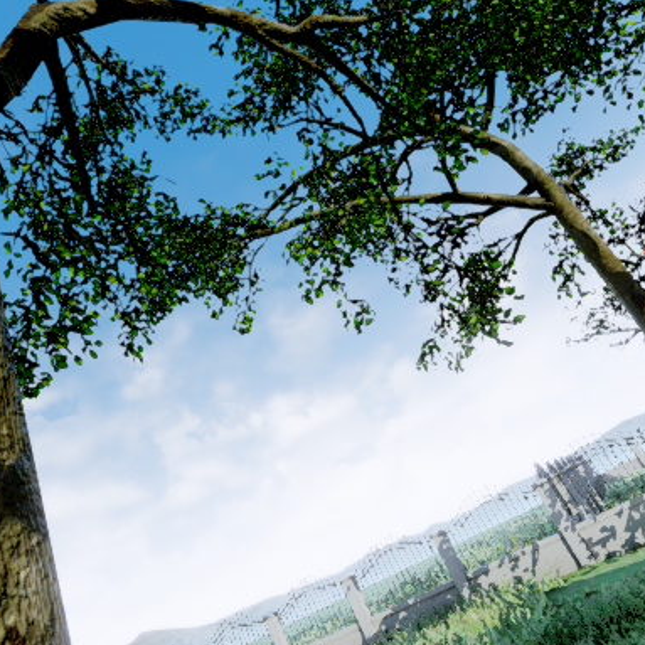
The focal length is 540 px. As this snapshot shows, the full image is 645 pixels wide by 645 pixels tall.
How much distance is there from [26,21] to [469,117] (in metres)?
10.6

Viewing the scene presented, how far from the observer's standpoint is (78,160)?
30.1 feet

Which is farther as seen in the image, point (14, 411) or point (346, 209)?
point (346, 209)

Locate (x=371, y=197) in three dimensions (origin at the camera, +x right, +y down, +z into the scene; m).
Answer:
(1.04, -2.70, 12.01)

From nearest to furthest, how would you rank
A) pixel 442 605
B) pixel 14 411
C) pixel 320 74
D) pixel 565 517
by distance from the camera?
pixel 14 411
pixel 320 74
pixel 565 517
pixel 442 605

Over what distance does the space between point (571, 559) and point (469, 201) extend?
15.5m

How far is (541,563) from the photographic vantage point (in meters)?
14.1

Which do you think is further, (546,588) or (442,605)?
(442,605)

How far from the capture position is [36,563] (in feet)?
10.8

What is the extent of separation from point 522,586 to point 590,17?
13.5 m

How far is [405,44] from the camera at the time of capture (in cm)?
1483

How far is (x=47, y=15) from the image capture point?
671 cm

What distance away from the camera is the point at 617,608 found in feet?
27.1

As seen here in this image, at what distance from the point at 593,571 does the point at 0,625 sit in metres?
13.3

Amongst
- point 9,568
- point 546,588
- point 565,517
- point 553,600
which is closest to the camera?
point 9,568

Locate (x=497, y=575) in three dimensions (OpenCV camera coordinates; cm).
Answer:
(473, 689, 1455)

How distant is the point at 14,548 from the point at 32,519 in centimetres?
30

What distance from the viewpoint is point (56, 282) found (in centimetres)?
1020

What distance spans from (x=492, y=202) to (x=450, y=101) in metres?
4.63

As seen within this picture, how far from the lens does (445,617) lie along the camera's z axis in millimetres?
13709

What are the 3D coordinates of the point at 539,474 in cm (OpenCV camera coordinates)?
(629, 445, 1579)

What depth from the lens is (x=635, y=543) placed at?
1335 cm

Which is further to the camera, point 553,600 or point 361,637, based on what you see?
point 361,637
